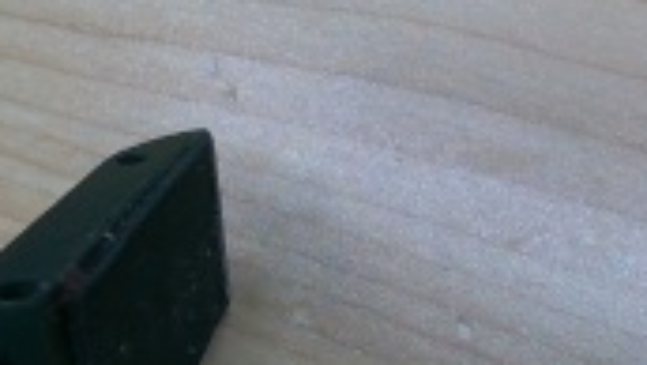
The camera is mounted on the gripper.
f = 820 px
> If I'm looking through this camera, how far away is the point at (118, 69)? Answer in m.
0.123 m
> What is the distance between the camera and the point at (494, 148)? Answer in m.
0.107 m
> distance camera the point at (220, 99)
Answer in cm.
11.8 cm
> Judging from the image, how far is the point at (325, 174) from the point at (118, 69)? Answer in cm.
3.5 cm
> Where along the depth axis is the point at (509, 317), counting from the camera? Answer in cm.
9.7 cm
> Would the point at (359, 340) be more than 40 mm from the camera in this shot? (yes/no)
Yes
